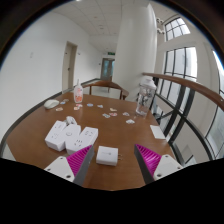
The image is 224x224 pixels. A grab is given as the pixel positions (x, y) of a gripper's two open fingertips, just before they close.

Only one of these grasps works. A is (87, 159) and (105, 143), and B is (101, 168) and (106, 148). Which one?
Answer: B

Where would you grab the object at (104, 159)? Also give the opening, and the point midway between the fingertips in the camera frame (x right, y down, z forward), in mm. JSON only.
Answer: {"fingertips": [[93, 155], [120, 159]], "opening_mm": 72, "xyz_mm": [-14, 125, 213]}

